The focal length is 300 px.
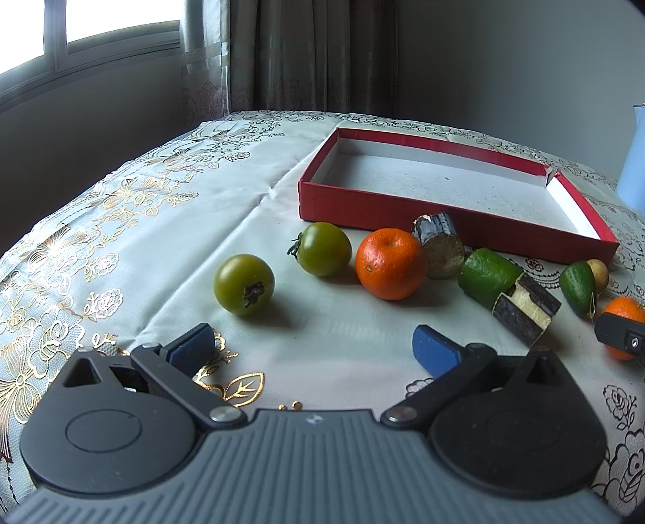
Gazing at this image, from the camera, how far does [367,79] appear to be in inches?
42.09

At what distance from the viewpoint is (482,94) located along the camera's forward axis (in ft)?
3.097

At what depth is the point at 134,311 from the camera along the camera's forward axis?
166 mm

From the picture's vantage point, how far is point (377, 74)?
3.658ft

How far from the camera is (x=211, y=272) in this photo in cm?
20.0

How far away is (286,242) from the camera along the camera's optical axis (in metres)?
0.227

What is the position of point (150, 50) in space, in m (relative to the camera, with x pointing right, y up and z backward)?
(-0.450, 0.559, -0.589)

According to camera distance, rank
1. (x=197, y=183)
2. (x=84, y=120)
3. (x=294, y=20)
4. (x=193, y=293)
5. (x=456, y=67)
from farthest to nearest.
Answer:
(x=456, y=67) > (x=294, y=20) > (x=84, y=120) > (x=197, y=183) > (x=193, y=293)

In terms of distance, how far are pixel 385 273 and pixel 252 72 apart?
0.729 meters

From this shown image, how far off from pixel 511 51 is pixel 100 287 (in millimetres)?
1349

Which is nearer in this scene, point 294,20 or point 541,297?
point 541,297

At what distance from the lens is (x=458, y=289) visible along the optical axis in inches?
7.29

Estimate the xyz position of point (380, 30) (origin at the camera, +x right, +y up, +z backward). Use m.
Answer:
(0.281, 0.959, -0.997)

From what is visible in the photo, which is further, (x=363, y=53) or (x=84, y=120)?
(x=363, y=53)

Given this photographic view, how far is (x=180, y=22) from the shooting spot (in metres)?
0.571

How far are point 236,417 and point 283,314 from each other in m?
0.109

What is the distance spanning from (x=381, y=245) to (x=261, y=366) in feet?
0.312

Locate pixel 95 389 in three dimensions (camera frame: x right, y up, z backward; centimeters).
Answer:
(-5.9, -3.6, -5.9)

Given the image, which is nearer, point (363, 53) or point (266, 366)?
point (266, 366)

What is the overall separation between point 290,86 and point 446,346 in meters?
0.852

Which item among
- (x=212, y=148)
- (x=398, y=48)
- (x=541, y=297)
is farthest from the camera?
(x=398, y=48)

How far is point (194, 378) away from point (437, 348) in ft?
0.376

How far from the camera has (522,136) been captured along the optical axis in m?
0.913
